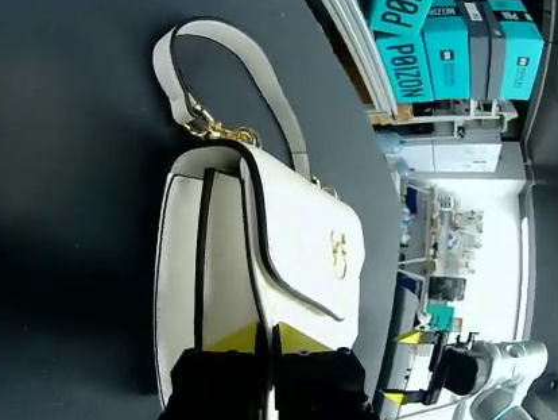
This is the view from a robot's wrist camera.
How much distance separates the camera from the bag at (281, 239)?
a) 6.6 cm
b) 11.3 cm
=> b) 11.3 cm
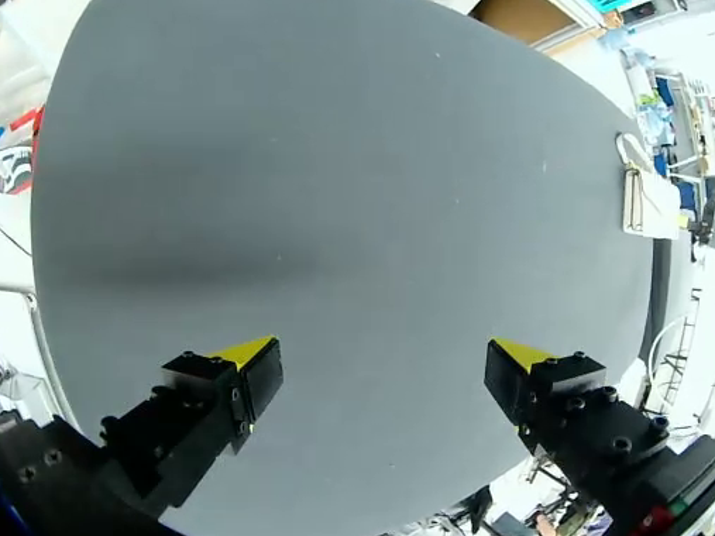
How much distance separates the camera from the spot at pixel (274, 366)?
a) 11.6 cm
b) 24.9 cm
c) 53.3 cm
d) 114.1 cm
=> a) 11.6 cm
